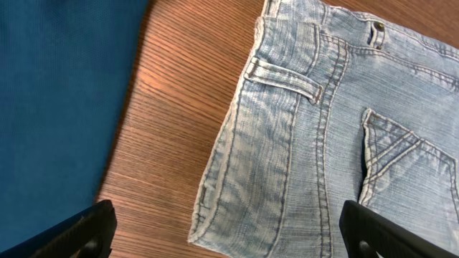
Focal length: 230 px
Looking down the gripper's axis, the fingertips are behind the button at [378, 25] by 133 mm.
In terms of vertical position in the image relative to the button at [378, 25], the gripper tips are further down.
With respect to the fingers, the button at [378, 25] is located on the right.
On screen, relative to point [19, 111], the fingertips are lower.
